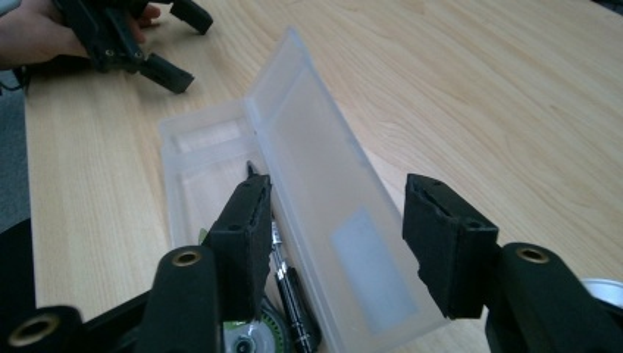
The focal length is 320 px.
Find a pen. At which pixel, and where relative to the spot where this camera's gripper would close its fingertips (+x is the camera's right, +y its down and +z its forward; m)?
[290, 287], offset (-0.021, 0.061, 0.081)

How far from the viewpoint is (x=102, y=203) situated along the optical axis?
0.235 meters

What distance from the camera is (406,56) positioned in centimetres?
32.2

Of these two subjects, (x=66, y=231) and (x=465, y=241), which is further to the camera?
(x=66, y=231)

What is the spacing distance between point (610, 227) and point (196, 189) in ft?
0.961

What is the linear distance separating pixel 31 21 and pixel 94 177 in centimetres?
14.8

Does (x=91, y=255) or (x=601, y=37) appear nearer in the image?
(x=91, y=255)

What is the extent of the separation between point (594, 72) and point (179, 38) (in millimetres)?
419

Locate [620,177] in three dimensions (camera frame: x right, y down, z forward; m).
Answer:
(0.233, 0.001, 0.238)

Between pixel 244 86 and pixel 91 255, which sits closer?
pixel 91 255

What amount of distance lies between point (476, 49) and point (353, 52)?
0.127 meters

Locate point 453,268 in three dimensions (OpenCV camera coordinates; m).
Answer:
(0.032, 0.021, 0.072)

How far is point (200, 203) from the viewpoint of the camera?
0.233m

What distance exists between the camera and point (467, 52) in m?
0.324

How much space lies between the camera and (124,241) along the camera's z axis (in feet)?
0.714

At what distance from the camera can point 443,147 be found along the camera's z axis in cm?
25.7

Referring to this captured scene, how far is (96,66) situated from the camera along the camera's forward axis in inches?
9.99

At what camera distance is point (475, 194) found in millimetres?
233
